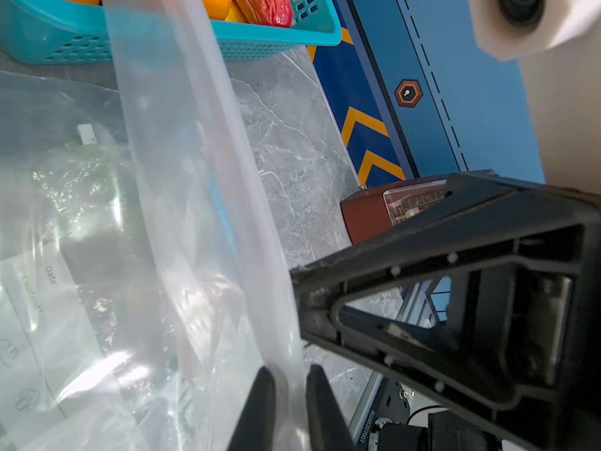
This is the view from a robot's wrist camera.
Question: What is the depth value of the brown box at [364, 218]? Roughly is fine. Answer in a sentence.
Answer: In camera coordinates, the brown box at [364, 218] has a depth of 0.49 m.

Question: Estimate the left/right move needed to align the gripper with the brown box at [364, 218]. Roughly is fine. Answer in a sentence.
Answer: Measured sideways from the fingers, the position of the brown box at [364, 218] is 0.11 m right.

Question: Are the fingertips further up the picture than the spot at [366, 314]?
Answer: No.

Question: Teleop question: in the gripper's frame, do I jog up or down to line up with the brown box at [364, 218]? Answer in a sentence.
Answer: In the gripper frame, the vertical direction toward the brown box at [364, 218] is down.

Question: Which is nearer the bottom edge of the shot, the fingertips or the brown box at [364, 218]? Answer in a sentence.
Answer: The fingertips are nearer the bottom of the shot than the brown box at [364, 218].

